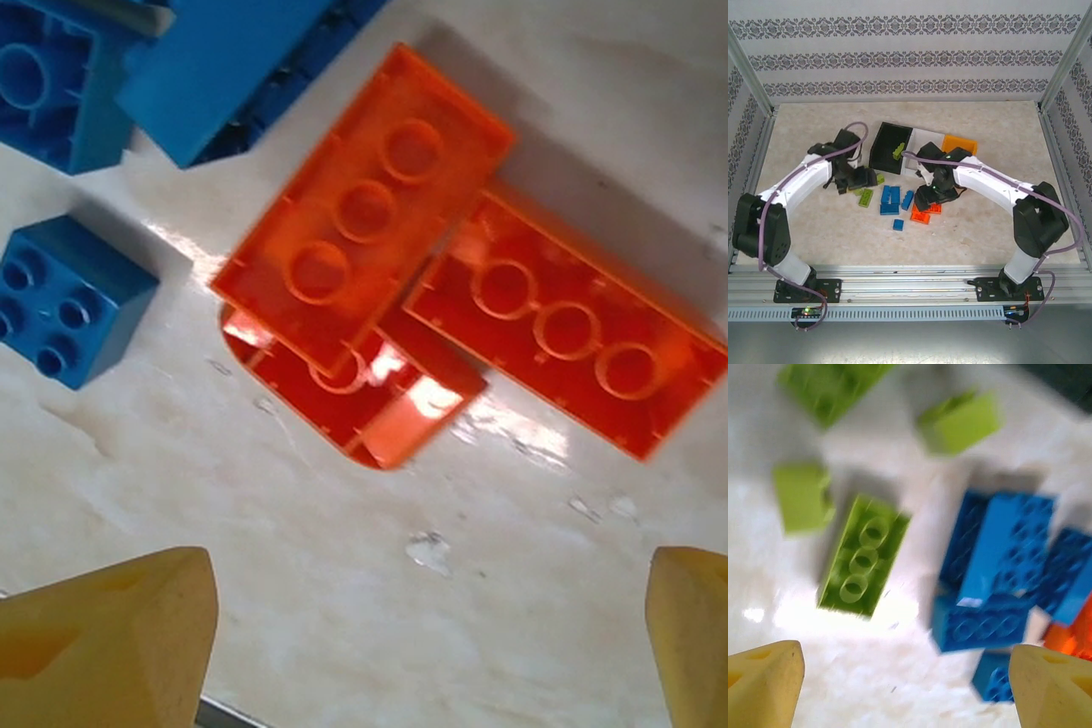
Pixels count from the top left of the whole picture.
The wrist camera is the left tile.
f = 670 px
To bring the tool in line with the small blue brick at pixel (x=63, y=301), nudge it left.
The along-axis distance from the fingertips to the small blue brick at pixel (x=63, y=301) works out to 0.078 meters.
